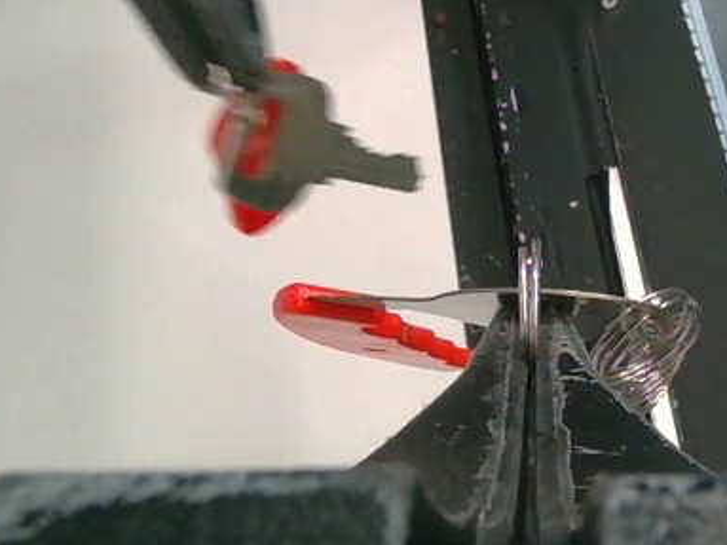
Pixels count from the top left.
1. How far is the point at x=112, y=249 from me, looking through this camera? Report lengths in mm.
470
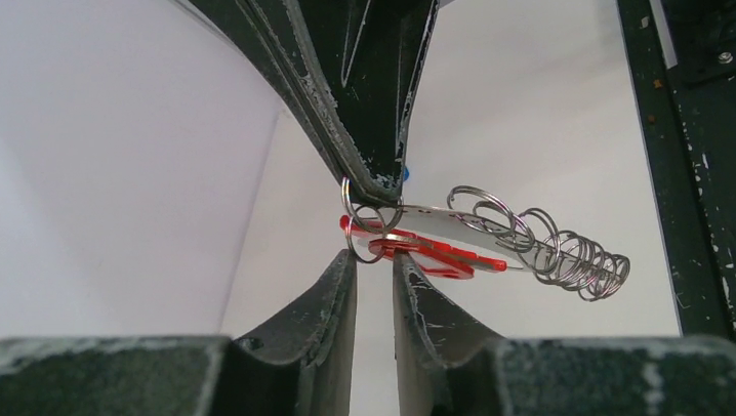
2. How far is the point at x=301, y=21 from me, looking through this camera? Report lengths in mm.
123
